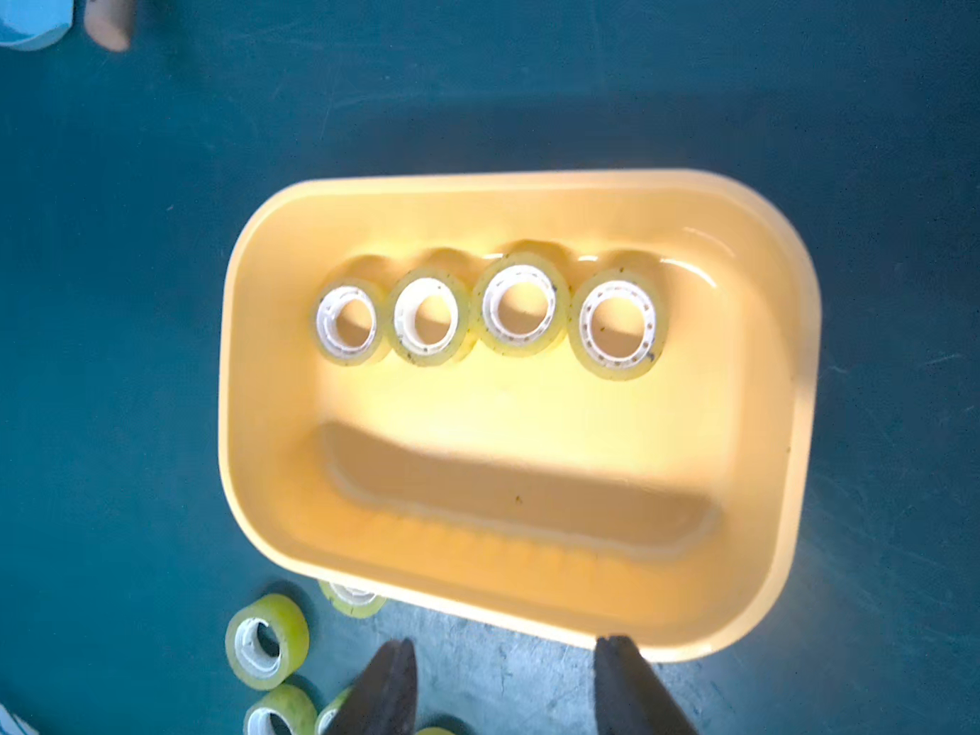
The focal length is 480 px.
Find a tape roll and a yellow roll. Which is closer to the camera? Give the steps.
Tape roll: at (260, 663), depth ≈ 29.4 cm
Yellow roll: at (525, 270), depth ≈ 22.6 cm
Compare the depths: 22.6 < 29.4
Closer to the camera: yellow roll
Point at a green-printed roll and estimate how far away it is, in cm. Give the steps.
Location: (359, 609)
Endpoints: (325, 595), (379, 609)
Size in the image = √((379 - 325)² + (609 - 595)²) = 56 px
Actual size ≈ 3.2 cm
Distance = focal length · actual size / size in the image = 480 · 3.2 / 56 = 27.4 cm
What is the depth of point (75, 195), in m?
0.341
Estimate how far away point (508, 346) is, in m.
0.229
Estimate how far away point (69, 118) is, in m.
0.339
